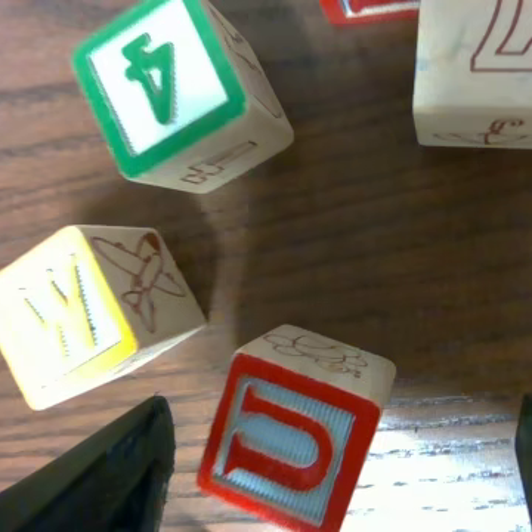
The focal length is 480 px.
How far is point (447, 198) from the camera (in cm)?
11.2
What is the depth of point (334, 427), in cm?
8.8
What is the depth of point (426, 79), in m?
0.082
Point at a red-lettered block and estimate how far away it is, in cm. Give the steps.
Location: (308, 386)
Edges: (222, 401), (365, 453)
Apparent span = √((365 − 222)² + (453 − 401)²) = 152 px
Physical span ≈ 2.9 cm
Depth = focal length × physical span ÷ apparent span = 480 × 2.9 ÷ 152 = 9.2 cm
